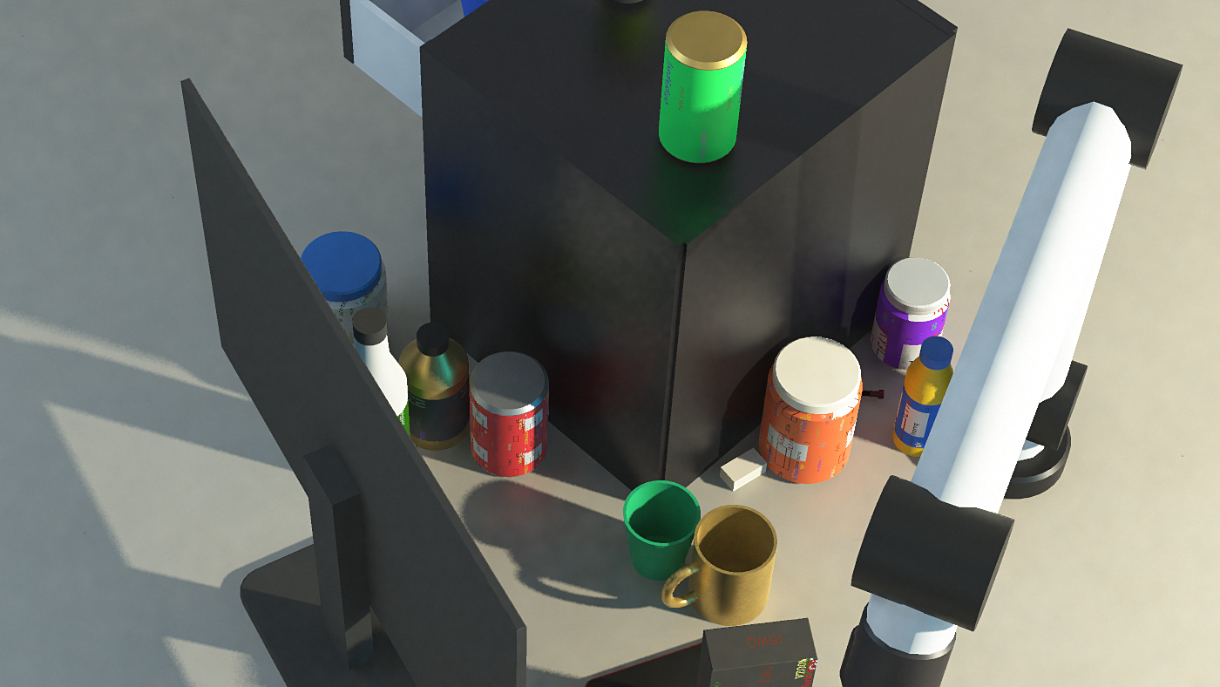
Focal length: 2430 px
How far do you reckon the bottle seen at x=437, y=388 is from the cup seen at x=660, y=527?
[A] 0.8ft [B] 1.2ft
[A] 0.8ft
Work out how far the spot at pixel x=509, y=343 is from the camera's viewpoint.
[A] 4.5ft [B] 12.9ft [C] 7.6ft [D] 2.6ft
[C] 7.6ft
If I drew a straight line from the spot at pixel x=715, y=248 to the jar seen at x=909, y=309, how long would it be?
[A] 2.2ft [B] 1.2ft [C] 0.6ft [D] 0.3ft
[B] 1.2ft
